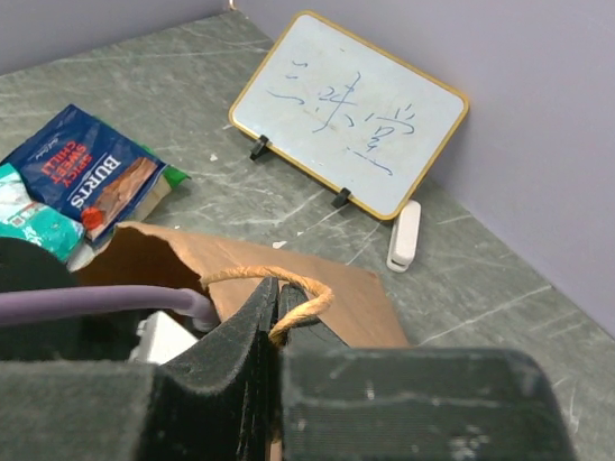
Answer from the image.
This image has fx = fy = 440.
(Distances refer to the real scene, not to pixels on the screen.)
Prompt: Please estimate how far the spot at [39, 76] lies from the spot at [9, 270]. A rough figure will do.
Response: Approximately 68 centimetres

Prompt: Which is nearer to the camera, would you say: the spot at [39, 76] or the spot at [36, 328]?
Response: The spot at [36, 328]

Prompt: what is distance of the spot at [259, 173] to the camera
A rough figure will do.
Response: Approximately 66 centimetres

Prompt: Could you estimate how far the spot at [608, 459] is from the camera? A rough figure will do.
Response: Approximately 51 centimetres

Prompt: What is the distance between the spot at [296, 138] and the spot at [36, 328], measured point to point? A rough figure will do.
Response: Approximately 53 centimetres

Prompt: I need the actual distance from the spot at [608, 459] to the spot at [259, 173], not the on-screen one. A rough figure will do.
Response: Approximately 57 centimetres

